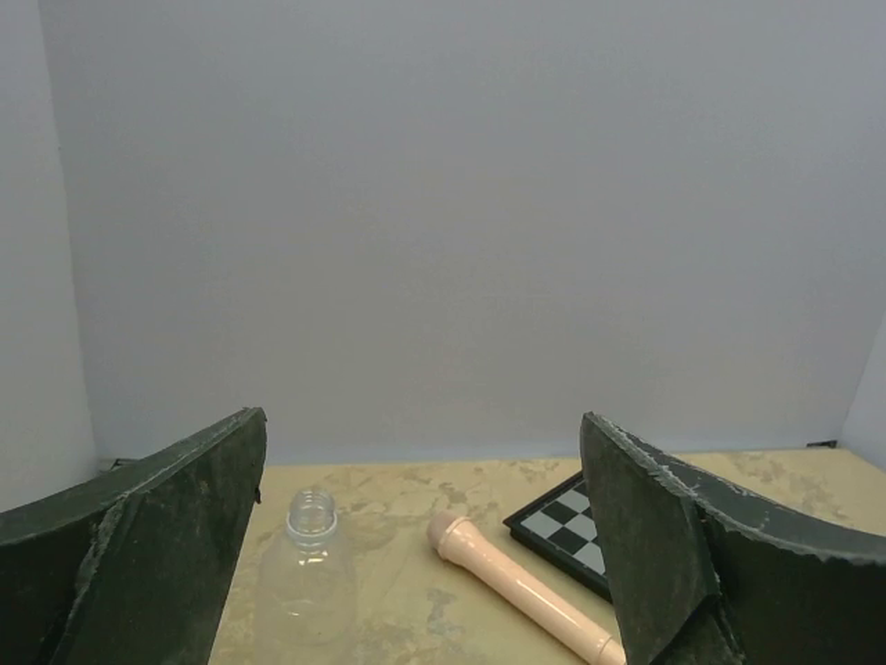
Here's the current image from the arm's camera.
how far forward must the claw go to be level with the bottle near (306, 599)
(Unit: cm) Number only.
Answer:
2.3
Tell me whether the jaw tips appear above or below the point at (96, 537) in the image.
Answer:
above
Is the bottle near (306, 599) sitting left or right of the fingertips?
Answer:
left
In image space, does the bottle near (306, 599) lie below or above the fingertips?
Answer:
below
